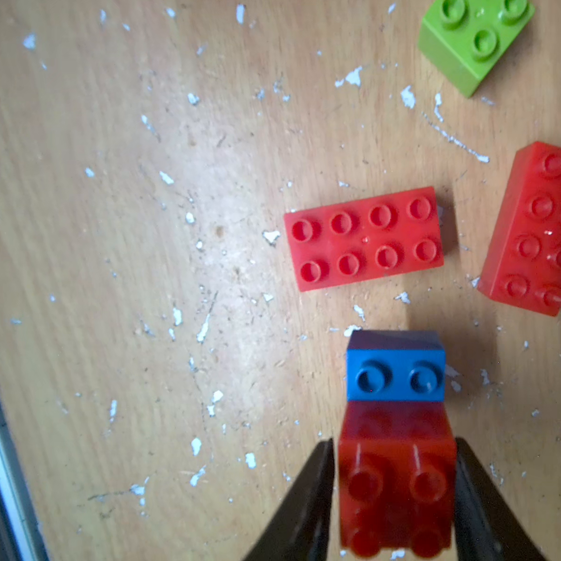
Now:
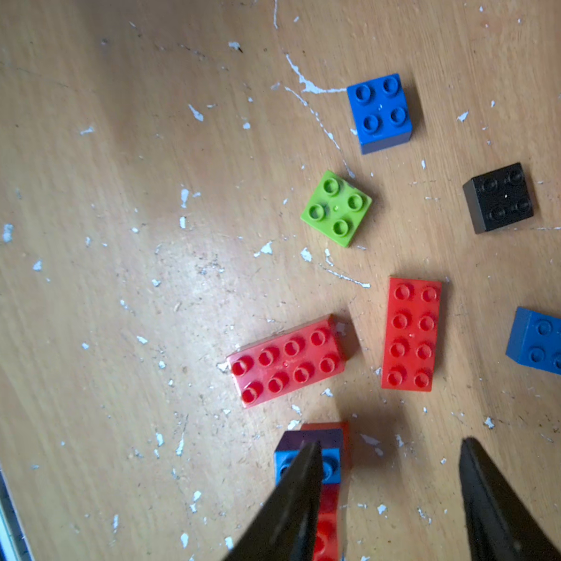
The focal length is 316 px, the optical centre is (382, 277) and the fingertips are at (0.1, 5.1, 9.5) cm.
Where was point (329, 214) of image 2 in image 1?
[468, 20]
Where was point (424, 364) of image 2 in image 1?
[556, 276]
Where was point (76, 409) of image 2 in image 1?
[72, 257]
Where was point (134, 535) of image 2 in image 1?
[135, 429]
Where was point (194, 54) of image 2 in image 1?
out of view
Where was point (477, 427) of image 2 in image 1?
out of view
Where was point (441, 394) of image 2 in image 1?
[552, 328]
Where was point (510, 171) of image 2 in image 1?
out of view
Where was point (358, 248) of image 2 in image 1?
[483, 101]
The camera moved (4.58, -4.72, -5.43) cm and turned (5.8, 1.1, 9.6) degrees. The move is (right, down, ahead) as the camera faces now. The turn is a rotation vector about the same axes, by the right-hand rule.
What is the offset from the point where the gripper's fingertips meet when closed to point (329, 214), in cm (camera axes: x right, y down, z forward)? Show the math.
Match in image 1: (468, 20)
Lens distortion: small
Without the rotation = (468, 20) rotated by (-5.8, -1.1, -9.6) degrees = (417, 61)
Disparity in y = 61 − 214 = -153 px
Pixels from centre = 61 − 277 = -216 px
Depth = (focal length × move down − pixels from centre × move ahead) ÷ disparity = (316 × (-4.72) − (-216) × (-5.43)) ÷ (-153) = (-1491.52 − 1172.88) ÷ (-153) = -2664.4 ÷ (-153) = 17.4 cm
Right of the camera ≈ -2.9 cm
Down from the camera ≈ -3.2 cm
Offset = (right, down, depth) − fingertips = (-2.9, -3.2, 17.4) − (0.1, 5.1, 9.5) = (-3.0, -8.3, 7.9) cm
If I closed now, would that point be between the fingertips? no
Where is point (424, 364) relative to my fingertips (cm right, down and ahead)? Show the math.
Match in image 1: (556, 276)
Lens distortion: small
Without the rotation = (556, 276) rotated by (-5.8, -1.1, -9.6) degrees = (548, 279)
Disparity in x = 548 − 424 = 124 px
Pixels from centre = 548 − 382 = 166 px
Depth = (focal length × move right − pixels from centre × move ahead) ÷ disparity = (316 × 4.58 − 166 × (-5.43)) ÷ 124 = (1447.28 − (-901.38)) ÷ 124 = 2348.66 ÷ 124 = 18.9 cm
Right of the camera ≈ 2.5 cm
Down from the camera ≈ 4.8 cm
Offset = (right, down, depth) − fingertips = (2.5, 4.8, 18.9) − (0.1, 5.1, 9.5) = (2.4, -0.3, 9.4) cm
If I closed now, would that point be between the fingertips? no
